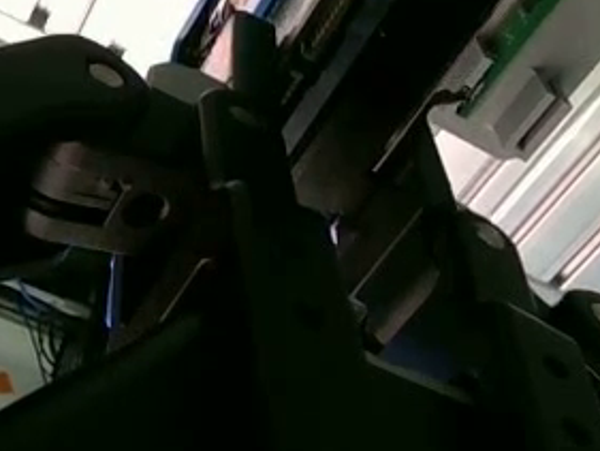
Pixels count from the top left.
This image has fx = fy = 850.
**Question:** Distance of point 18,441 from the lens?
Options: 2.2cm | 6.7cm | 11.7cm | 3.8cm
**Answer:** 6.7cm

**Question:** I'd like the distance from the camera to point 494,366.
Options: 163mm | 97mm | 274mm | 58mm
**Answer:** 97mm

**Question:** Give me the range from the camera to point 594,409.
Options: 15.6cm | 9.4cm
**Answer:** 9.4cm

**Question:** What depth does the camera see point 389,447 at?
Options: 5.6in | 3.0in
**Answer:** 3.0in

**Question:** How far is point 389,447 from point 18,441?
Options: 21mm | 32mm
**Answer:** 32mm

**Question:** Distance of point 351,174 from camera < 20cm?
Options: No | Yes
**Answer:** Yes

